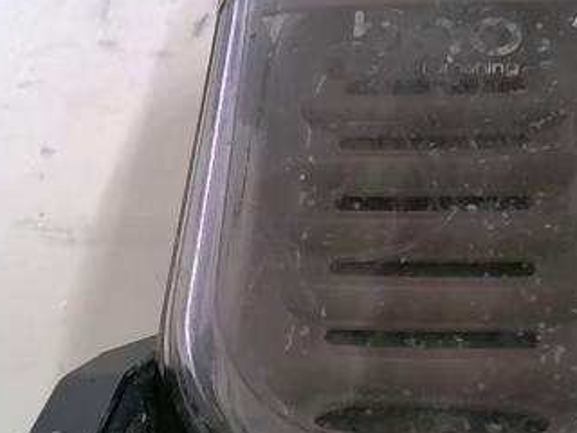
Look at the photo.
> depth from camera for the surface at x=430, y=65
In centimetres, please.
9.2 centimetres
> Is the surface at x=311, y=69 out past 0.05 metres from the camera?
yes
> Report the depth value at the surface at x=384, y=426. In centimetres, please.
7.4 centimetres
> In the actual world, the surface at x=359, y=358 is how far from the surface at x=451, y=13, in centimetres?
4.7 centimetres
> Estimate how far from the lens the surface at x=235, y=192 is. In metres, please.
0.090 metres
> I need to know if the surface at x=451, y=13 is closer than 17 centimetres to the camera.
yes
